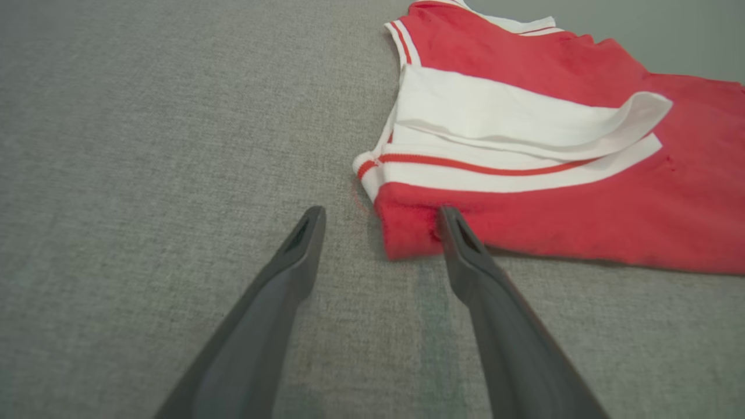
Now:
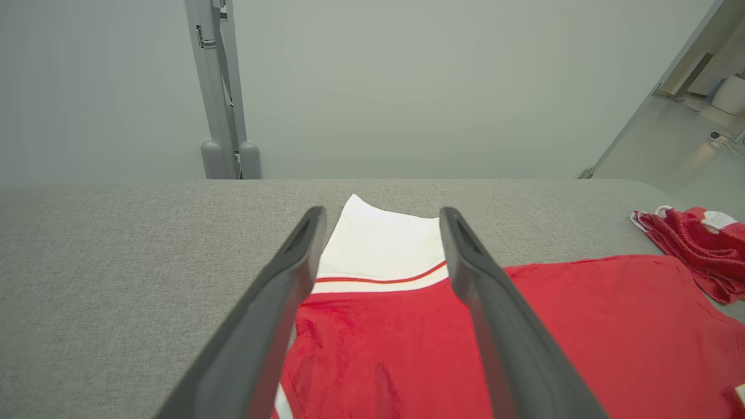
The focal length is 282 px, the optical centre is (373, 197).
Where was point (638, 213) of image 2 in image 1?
out of view
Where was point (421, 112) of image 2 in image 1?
out of view
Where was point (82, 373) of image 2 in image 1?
[187, 36]
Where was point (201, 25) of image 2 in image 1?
out of view
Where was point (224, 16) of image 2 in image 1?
out of view
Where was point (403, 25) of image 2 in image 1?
out of view
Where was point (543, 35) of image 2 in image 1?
out of view
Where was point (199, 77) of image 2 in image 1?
out of view
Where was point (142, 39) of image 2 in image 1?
out of view
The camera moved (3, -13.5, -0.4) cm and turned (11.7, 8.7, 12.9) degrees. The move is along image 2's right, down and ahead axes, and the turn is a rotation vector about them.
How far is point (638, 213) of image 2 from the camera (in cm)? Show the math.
Match in image 1: out of view, so can't triangulate
Estimated depth ≈ 37.1 cm
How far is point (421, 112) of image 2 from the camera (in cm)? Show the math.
Match in image 1: out of view, so can't triangulate
Estimated depth ≈ 58.1 cm
